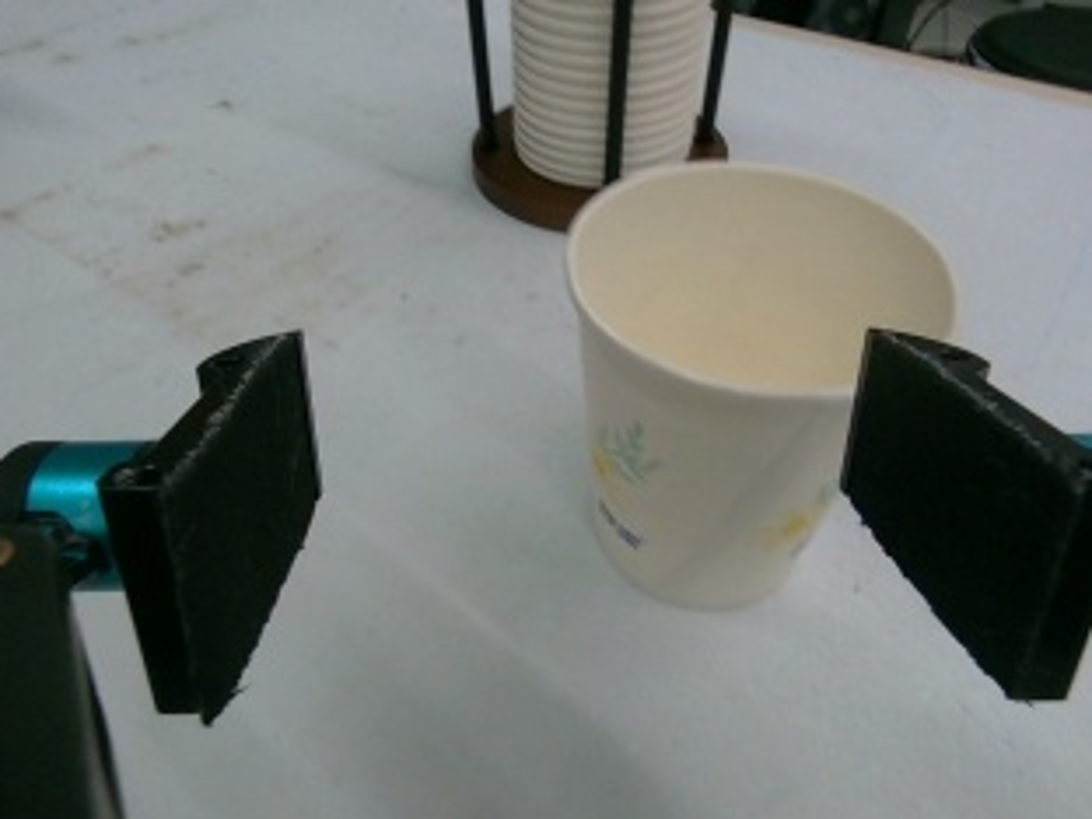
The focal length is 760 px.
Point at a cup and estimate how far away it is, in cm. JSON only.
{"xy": [740, 264], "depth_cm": 17.3}
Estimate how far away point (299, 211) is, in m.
0.306
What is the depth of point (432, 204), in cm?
30.8
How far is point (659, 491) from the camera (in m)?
0.149
